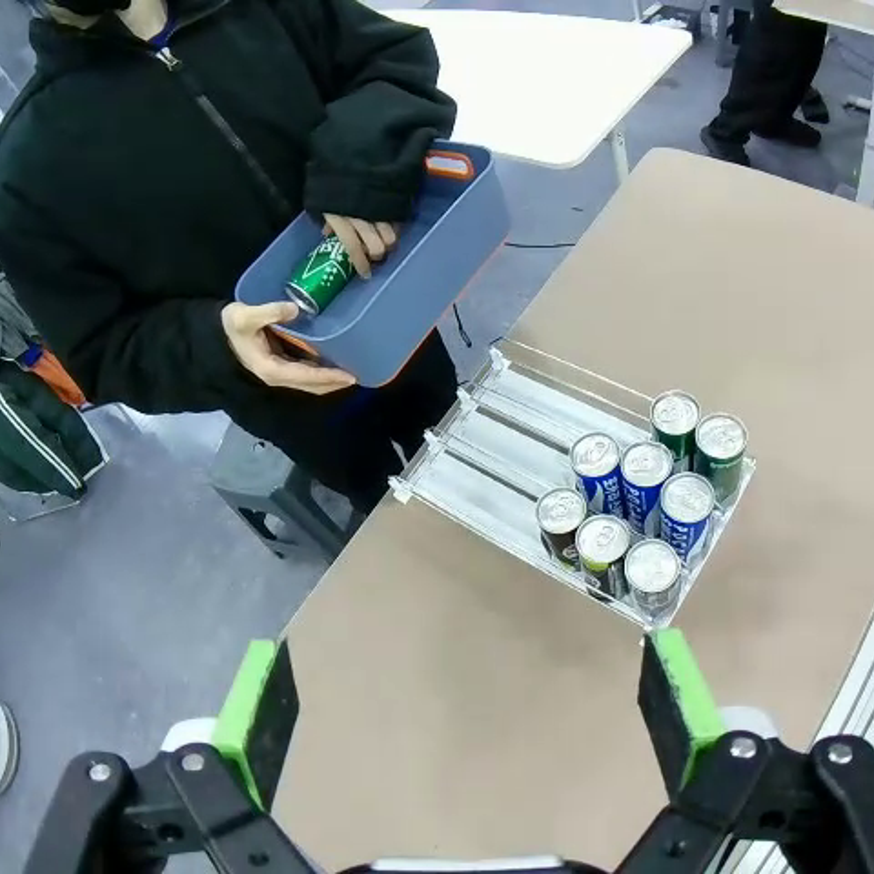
A grasp on the blue can located at column 687, row 496 requires a jaw opening of about 4.7 cm.
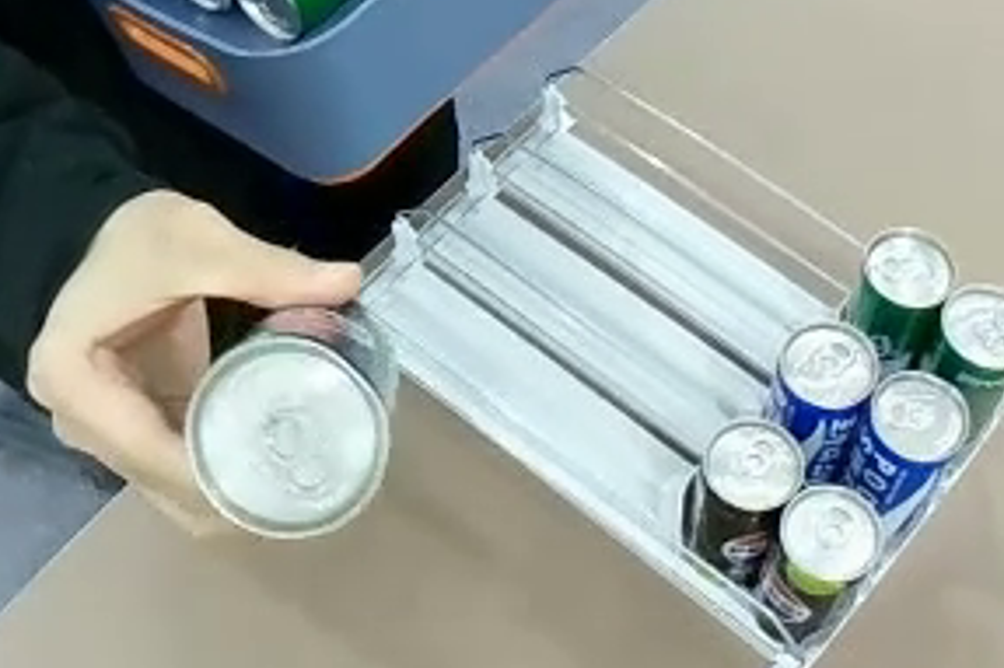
A grasp on the black can located at column 746, row 477 requires a jaw opening of about 4.4 cm.
